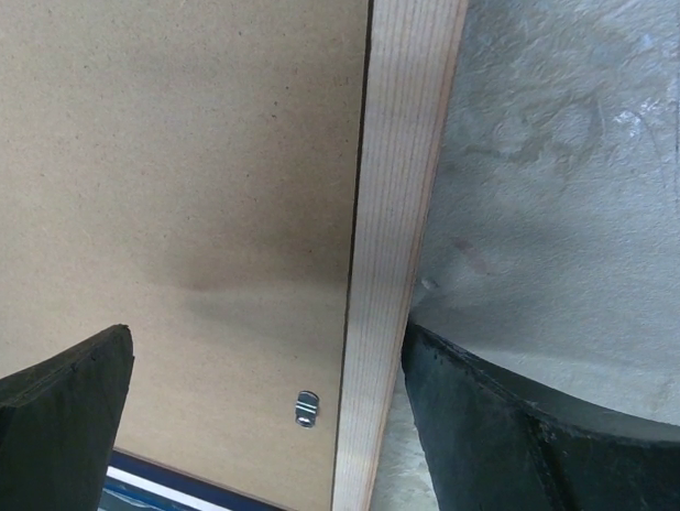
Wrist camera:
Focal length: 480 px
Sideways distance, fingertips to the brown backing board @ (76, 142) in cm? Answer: It comes to 5.8 cm to the left.
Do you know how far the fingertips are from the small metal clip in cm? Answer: Distance is 5.1 cm.
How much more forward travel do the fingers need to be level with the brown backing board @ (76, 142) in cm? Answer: 4.2 cm ahead.
